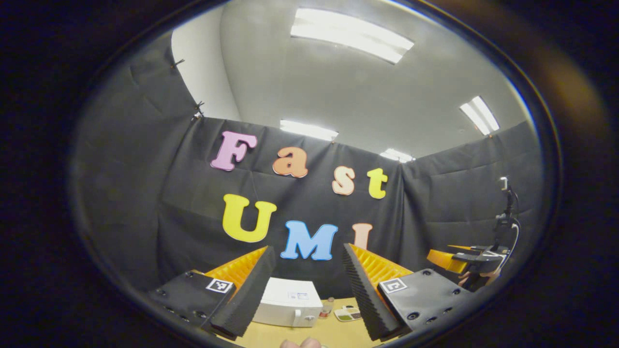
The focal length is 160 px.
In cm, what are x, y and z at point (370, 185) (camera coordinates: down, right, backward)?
(8.7, 51.6, -122.0)

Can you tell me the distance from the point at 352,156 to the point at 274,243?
100.0 cm

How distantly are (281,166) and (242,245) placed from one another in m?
0.681

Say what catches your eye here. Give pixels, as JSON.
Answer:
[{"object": "white microwave oven", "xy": [289, 302]}, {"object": "small bottle", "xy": [329, 306]}, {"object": "divided food tray", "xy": [347, 314]}, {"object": "wooden counter", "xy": [314, 333]}]

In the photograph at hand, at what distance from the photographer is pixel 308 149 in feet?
4.028

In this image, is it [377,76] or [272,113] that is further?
[272,113]

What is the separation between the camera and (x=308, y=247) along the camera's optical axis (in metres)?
0.940

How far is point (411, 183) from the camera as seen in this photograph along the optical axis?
1.120 meters

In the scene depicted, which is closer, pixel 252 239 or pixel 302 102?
pixel 252 239

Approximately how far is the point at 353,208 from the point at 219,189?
97.3 centimetres

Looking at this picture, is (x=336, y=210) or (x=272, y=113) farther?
(x=272, y=113)

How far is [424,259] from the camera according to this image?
647 millimetres

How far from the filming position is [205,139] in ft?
3.266

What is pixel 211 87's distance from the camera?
180.7cm

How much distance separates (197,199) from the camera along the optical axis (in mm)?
813

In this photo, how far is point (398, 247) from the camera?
0.930 metres

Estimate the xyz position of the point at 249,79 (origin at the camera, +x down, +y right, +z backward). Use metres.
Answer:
(-2.118, -1.148, -2.234)

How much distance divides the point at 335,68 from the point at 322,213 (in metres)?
2.277
